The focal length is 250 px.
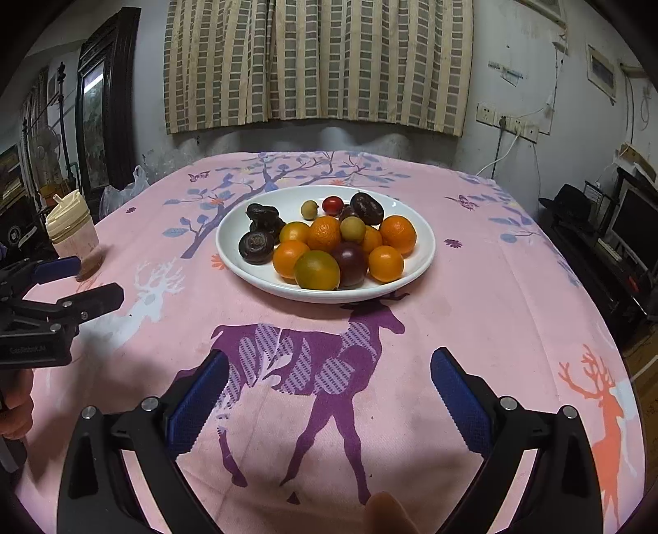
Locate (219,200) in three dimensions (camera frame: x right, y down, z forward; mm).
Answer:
(-204, -146, 417)

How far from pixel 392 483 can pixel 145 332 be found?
0.799 ft

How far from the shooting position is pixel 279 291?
0.197 meters

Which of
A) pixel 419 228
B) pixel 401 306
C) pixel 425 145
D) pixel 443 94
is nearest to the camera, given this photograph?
pixel 401 306

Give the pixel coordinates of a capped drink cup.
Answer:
(74, 238)

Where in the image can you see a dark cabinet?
(103, 111)

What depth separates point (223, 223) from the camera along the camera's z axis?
0.283m

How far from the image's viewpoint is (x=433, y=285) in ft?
0.829

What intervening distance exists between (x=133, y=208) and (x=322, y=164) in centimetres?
45.1

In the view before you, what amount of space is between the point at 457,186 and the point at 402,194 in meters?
0.185

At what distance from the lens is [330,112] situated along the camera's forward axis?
0.902 meters

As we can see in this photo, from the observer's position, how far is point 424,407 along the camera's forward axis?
0.505ft

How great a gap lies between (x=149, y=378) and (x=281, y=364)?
11.8cm

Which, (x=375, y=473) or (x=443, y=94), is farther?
(x=443, y=94)

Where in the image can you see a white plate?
(424, 251)

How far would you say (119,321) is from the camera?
7.84 inches

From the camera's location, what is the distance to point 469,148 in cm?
89.0

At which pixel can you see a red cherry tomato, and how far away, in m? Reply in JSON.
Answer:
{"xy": [332, 204], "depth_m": 0.349}

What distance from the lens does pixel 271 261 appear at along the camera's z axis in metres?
0.271

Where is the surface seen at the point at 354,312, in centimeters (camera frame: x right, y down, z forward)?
(2.2, 2.9, 22.6)

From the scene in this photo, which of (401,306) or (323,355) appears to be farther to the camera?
(401,306)
